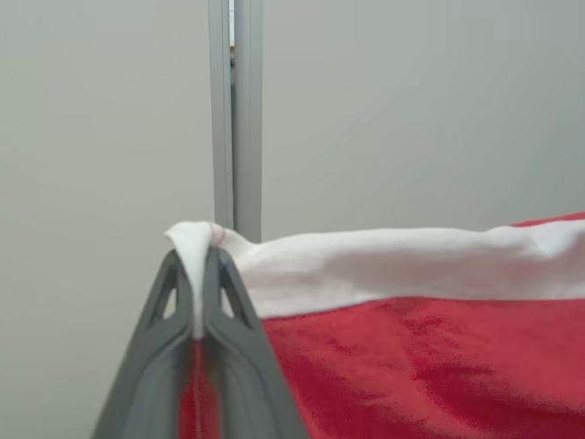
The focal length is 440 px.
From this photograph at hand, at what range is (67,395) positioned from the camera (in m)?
0.554

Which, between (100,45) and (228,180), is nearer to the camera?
(100,45)

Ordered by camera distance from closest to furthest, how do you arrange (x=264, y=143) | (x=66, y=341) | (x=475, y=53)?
(x=66, y=341)
(x=264, y=143)
(x=475, y=53)

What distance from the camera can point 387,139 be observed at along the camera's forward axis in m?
0.727

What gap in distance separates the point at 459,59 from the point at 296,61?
285mm

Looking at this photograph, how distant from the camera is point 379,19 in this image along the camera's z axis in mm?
672

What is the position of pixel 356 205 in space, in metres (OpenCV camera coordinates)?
(0.099, -0.021, 0.727)

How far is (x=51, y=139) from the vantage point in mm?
495

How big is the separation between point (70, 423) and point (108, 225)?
11.54 inches

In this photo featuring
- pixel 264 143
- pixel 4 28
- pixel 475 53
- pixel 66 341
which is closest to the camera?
pixel 4 28

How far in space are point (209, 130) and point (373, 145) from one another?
0.872ft

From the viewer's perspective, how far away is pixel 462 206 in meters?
0.825

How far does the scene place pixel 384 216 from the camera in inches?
29.74

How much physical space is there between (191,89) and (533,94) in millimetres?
610

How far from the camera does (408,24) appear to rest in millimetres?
696

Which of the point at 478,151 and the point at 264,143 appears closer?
the point at 264,143

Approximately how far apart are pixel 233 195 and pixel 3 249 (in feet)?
1.040

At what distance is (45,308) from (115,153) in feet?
0.743

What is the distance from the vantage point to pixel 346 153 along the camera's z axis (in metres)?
0.699

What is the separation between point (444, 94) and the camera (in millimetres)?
755

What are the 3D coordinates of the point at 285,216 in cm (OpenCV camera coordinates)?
(-1.2, -0.4, 67.5)

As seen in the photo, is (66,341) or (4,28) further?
(66,341)

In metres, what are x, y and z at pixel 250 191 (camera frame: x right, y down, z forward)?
(-0.061, -0.041, 0.641)
